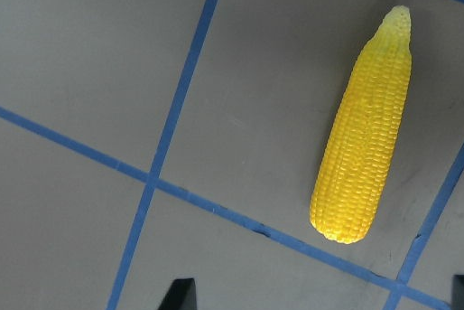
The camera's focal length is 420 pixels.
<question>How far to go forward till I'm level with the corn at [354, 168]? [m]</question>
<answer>0.149 metres</answer>
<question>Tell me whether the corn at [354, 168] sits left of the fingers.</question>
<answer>no</answer>
